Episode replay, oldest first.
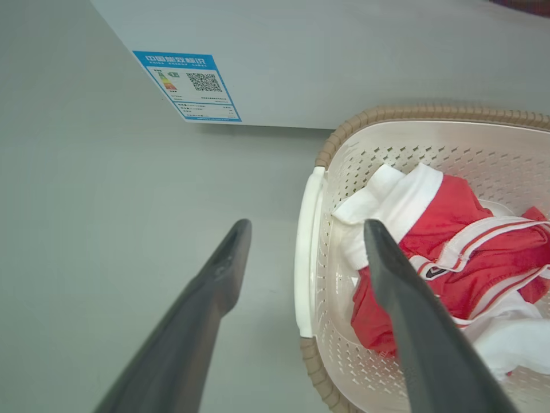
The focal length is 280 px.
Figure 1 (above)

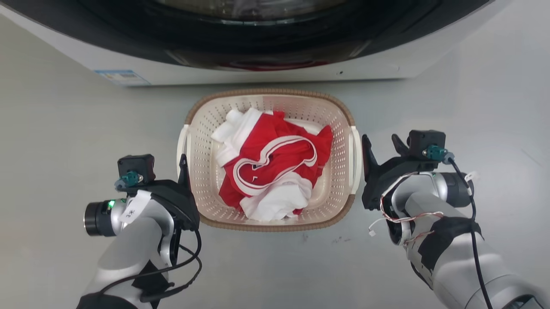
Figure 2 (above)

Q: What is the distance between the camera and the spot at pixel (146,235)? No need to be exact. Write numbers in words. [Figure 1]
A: Thirty-seven centimetres.
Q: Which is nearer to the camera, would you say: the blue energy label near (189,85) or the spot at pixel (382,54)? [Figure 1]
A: The spot at pixel (382,54).
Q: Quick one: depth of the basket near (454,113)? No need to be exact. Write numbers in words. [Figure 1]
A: Twenty centimetres.
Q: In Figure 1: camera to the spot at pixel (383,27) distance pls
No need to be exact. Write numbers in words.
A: Twenty centimetres.
